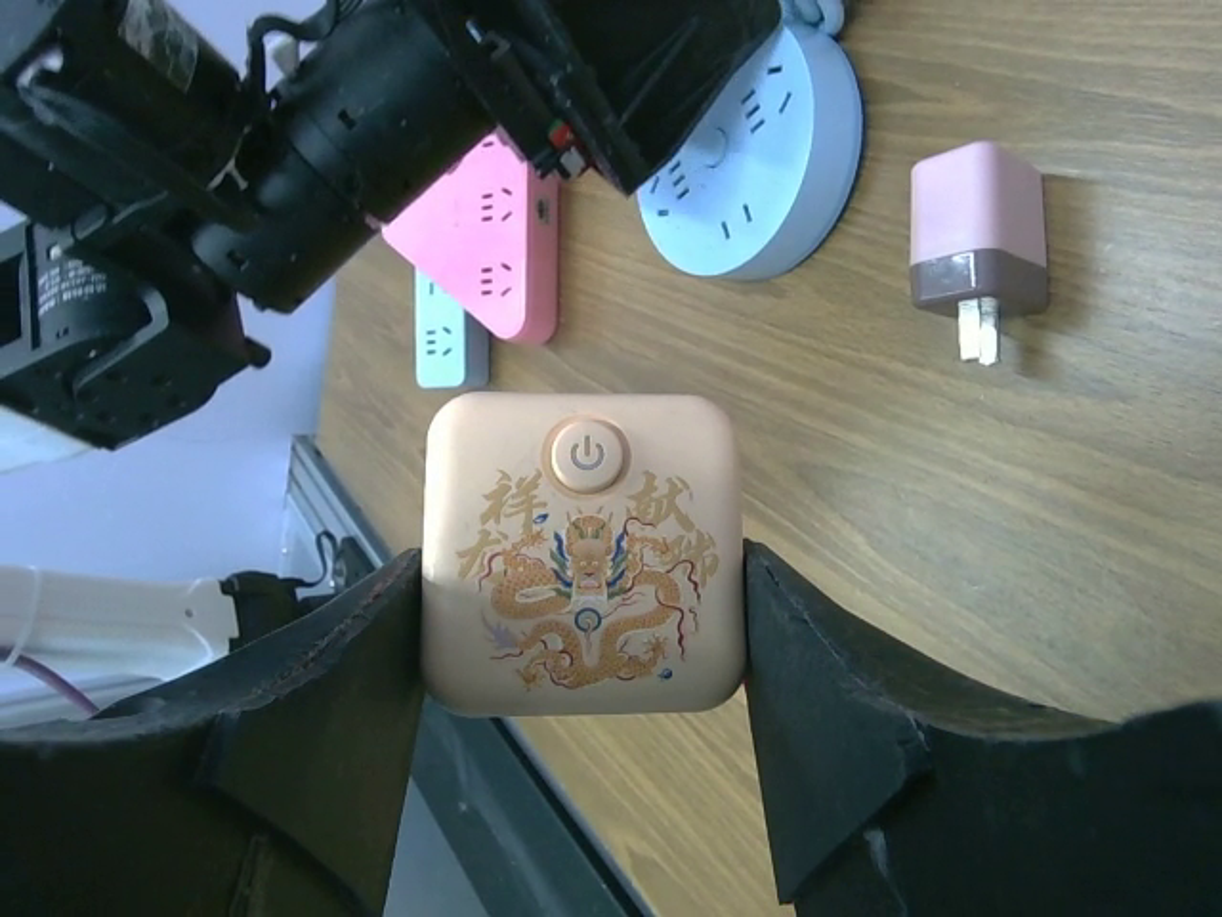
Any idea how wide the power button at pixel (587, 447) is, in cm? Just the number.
1.2
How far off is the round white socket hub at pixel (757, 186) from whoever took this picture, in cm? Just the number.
28.1
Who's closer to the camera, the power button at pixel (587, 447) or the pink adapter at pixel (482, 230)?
power button
